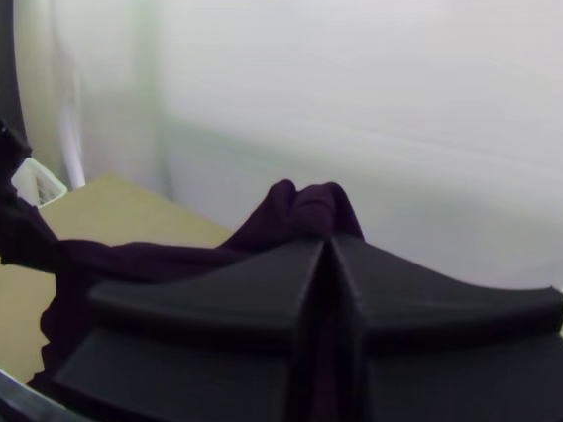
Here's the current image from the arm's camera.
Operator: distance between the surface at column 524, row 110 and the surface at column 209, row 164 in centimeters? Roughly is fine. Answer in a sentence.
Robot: The distance from the surface at column 524, row 110 to the surface at column 209, row 164 is 62 centimeters.
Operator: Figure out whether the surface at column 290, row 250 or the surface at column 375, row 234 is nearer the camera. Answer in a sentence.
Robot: In the comparison between the surface at column 375, row 234 and the surface at column 290, row 250, the closer to the camera is the surface at column 290, row 250.
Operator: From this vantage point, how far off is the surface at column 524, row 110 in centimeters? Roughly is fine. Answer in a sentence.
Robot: Looking through the camera, the surface at column 524, row 110 is about 37 centimeters away.
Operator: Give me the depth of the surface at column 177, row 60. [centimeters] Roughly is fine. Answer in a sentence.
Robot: The photo places the surface at column 177, row 60 at a depth of 65 centimeters.
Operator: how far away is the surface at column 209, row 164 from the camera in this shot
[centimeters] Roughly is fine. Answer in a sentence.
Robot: Relative to the camera, the surface at column 209, row 164 sits at a depth of 74 centimeters.
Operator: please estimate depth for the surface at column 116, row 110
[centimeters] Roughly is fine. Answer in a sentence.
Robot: From the look of it, the surface at column 116, row 110 is 84 centimeters from the camera.
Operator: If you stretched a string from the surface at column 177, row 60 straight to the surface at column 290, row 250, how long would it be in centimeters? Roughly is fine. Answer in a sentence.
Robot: distance from the surface at column 177, row 60 to the surface at column 290, row 250 is roughly 69 centimeters
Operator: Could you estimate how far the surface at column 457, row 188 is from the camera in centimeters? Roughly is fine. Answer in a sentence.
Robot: Measured from the camera, the surface at column 457, row 188 is 48 centimeters away.
